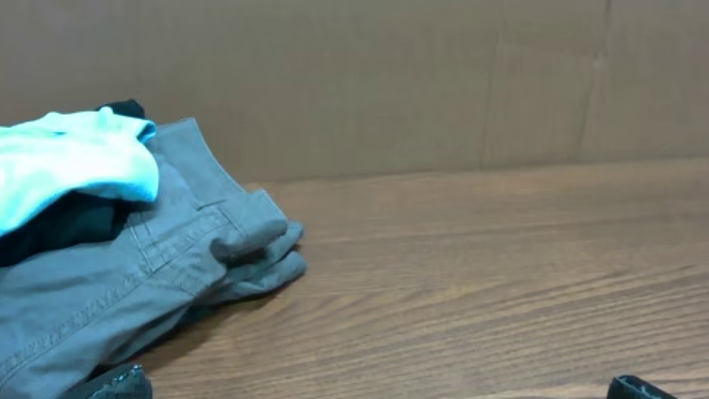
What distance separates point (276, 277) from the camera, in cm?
About 39.9 cm from the camera.
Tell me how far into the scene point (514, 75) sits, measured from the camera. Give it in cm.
I'd say 60.0 cm.
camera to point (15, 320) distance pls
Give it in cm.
It's about 30.2 cm away.
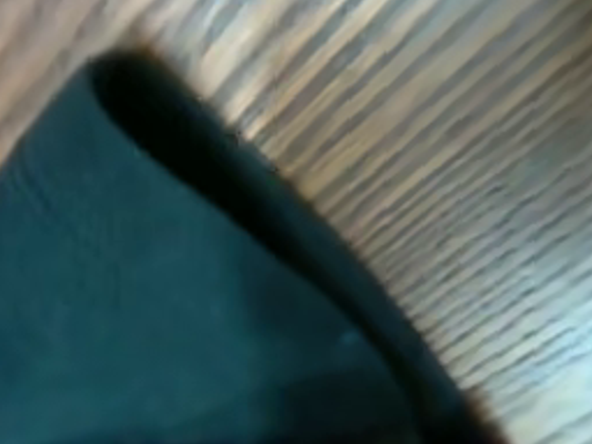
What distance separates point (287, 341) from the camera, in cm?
About 14.1 cm from the camera.
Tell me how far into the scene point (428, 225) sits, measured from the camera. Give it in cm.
I'd say 12.5 cm.
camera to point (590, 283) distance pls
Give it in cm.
It's about 12.1 cm away.
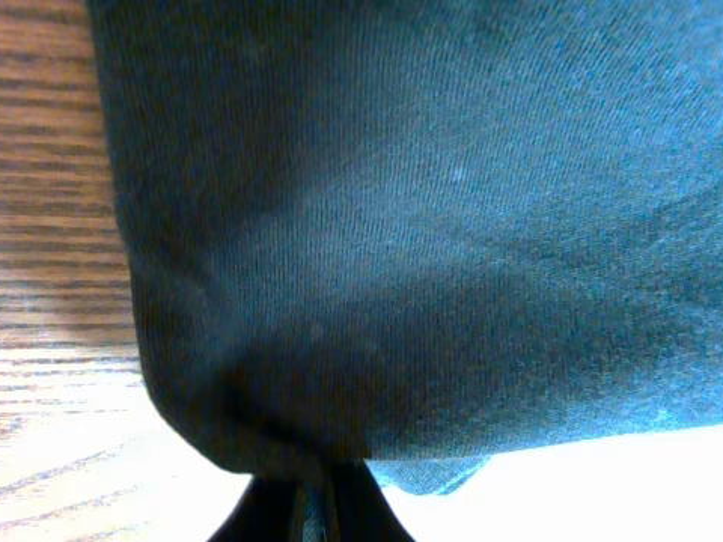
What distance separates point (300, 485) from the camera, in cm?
About 7.0 cm from the camera.
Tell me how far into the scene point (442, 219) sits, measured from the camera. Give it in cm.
I'd say 7.5 cm.
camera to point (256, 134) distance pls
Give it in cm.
It's about 6.2 cm away.
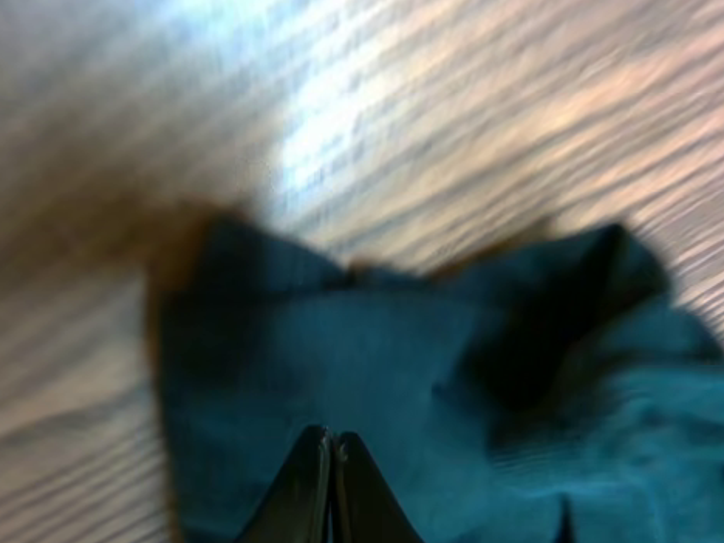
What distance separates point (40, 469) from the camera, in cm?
About 12.1 cm from the camera.
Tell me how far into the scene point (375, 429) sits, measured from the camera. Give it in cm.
I'd say 13.9 cm.
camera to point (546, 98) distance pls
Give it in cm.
It's about 13.7 cm away.
